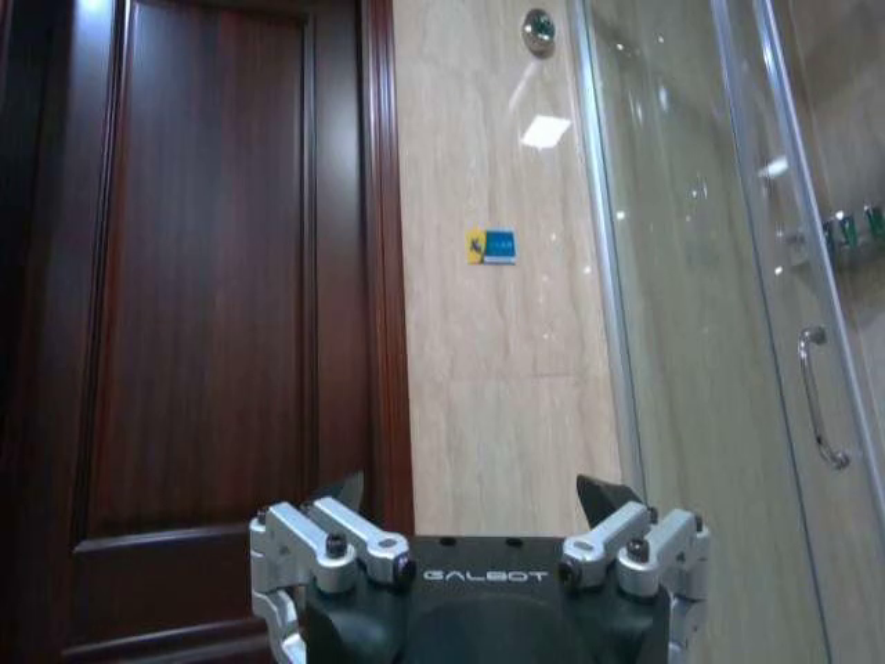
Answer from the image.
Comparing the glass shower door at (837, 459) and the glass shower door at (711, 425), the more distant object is the glass shower door at (711, 425).
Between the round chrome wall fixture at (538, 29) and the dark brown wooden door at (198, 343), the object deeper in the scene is the round chrome wall fixture.
